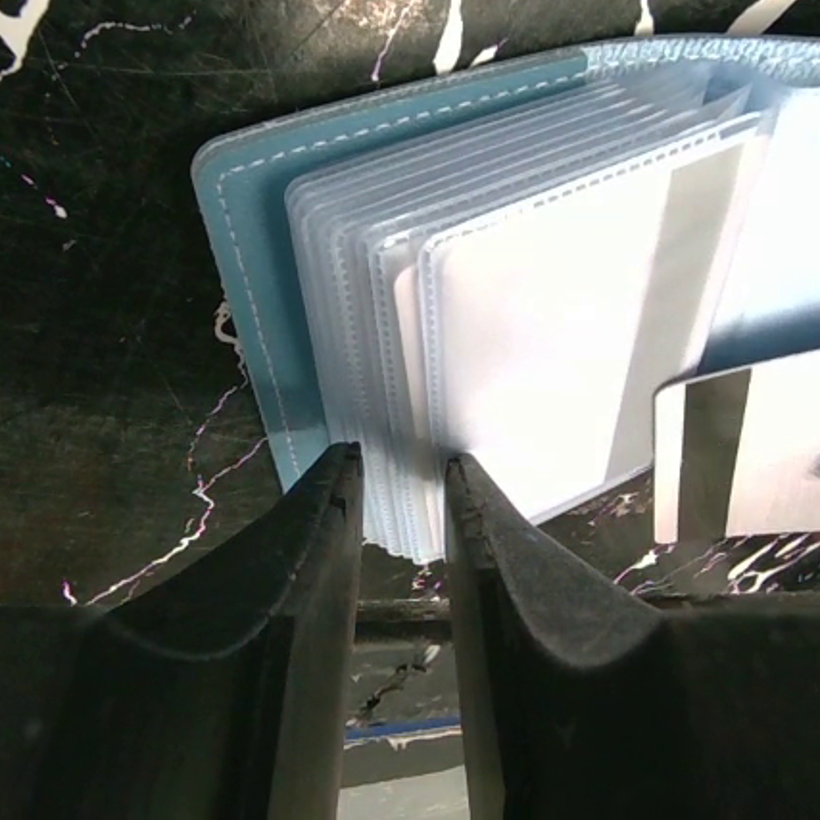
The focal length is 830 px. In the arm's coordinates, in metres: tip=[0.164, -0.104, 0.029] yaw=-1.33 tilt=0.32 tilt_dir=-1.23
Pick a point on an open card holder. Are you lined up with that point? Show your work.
Open card holder: pixel (532, 302)
Where the gripper would land: (398, 465)
Offset right in the image ≈ 0.021 m
Offset up in the image ≈ 0.038 m
Image right, in the arm's axes = (cos(yaw), sin(yaw)) = (cos(-1.33), sin(-1.33)) = (0.238, -0.971)
Image up, in the arm's axes = (-sin(yaw), cos(yaw)) = (0.971, 0.238)
Move = offset right * image right + offset up * image up = 0.021 * (0.238, -0.971) + 0.038 * (0.971, 0.238) = (0.042, -0.011) m
New position = tip + move = (0.164, -0.104) + (0.042, -0.011) = (0.206, -0.115) m
Length of the move = sqrt(0.042^2 + (-0.011)^2) = 0.043 m
Lined up (within 0.02 m)? 0.043 >= 0.02, so no
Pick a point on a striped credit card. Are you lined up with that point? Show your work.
Striped credit card: pixel (801, 421)
Where the gripper would land: (398, 465)
Offset right in the image ≈ 0.090 m
Offset up in the image ≈ -0.017 m, ignoring height (the point only appears above the landing spot because of the viewpoint)
Image right, in the arm's axes = (cos(yaw), sin(yaw)) = (cos(-1.33), sin(-1.33)) = (0.238, -0.971)
Image up, in the arm's axes = (-sin(yaw), cos(yaw)) = (0.971, 0.238)
Move = offset right * image right + offset up * image up = 0.090 * (0.238, -0.971) + (-0.017) * (0.971, 0.238) = (0.005, -0.091) m
New position = tip + move = (0.164, -0.104) + (0.005, -0.091) = (0.169, -0.195) m
Length of the move = sqrt(0.005^2 + (-0.091)^2) = 0.091 m
Lined up (within 0.02 m)? 0.091 >= 0.02, so no
